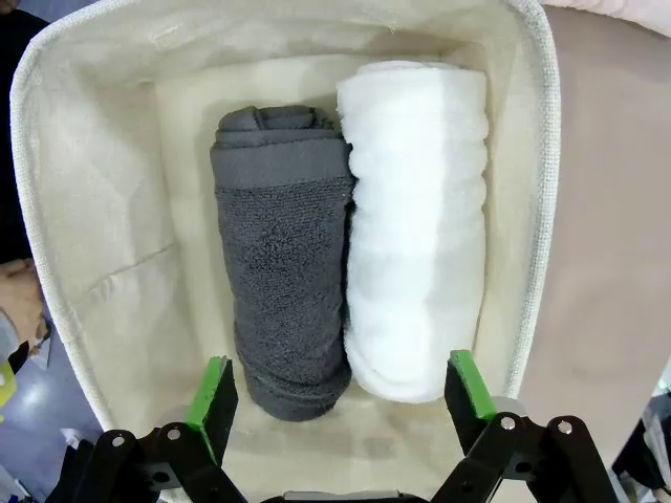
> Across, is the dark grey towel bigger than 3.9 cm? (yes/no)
yes
